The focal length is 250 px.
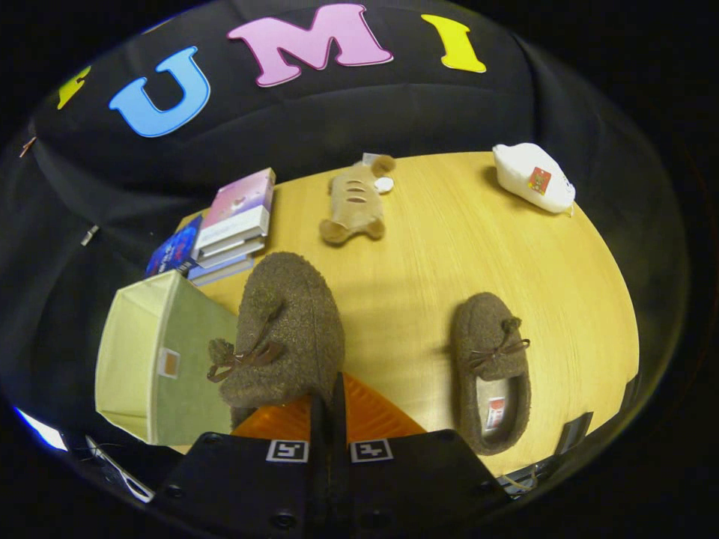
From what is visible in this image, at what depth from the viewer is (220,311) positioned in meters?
0.35

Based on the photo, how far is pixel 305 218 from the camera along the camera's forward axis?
1.761 ft

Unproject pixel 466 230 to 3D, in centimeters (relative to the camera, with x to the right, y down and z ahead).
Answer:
(19.7, -8.1, 41.4)

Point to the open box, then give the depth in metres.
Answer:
(145,359), 0.311 metres

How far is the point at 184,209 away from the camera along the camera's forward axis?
74.6cm

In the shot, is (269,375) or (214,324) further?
(214,324)

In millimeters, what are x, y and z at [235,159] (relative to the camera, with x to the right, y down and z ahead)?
(-361, -388, 605)

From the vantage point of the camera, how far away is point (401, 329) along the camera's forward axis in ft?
1.10

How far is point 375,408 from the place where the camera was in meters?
0.10

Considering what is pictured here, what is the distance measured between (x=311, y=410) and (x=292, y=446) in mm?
36

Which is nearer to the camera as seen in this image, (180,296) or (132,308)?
(180,296)

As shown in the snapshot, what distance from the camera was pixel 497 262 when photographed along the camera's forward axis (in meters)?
0.36

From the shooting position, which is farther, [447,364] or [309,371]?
[447,364]

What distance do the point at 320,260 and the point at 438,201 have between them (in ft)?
0.92

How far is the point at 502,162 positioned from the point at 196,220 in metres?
0.72

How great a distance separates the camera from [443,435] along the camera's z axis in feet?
0.21

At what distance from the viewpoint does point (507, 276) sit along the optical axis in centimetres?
34.2

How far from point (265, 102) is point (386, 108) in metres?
0.32
